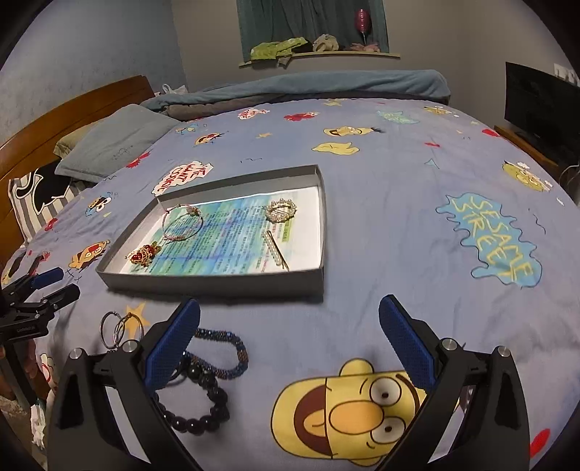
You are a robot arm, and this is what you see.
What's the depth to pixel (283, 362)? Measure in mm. Estimated at 147 millimeters.
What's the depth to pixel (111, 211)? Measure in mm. Estimated at 437 millimeters.
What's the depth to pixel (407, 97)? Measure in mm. Estimated at 848 millimeters.
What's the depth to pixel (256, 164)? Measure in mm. Estimated at 440 millimeters.
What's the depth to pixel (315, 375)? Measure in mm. Estimated at 136 millimeters.
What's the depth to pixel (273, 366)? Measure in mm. Estimated at 146 millimeters.
